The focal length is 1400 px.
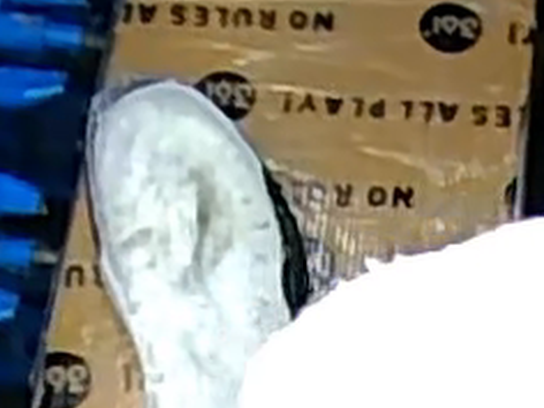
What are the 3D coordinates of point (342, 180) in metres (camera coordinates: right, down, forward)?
(0.038, -0.012, 0.750)

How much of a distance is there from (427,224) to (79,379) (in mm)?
196

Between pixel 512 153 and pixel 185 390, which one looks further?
pixel 512 153

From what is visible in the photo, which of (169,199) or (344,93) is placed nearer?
(169,199)

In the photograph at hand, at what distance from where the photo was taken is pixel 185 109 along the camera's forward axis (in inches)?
28.27

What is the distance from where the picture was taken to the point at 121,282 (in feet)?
2.28

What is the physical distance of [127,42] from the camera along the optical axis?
31.64 inches

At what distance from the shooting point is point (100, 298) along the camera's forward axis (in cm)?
72.1

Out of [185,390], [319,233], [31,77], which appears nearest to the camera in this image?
[185,390]

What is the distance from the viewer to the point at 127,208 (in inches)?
28.05

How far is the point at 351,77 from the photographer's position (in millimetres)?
786

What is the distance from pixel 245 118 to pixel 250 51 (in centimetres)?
4.8

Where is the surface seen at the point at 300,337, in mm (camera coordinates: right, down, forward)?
(5, 23, 236)

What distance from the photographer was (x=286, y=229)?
0.70 m

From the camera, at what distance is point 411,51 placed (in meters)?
0.79

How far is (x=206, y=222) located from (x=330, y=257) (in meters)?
0.07

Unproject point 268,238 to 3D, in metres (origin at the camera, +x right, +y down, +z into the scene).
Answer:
(-0.002, 0.017, 0.704)

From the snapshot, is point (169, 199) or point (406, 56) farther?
point (406, 56)

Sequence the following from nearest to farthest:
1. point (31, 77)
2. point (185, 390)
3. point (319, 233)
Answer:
1. point (185, 390)
2. point (319, 233)
3. point (31, 77)

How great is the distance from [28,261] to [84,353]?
0.312 ft

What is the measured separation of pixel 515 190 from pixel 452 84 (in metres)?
0.08

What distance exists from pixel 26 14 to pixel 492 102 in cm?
28.8

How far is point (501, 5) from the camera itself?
0.80m
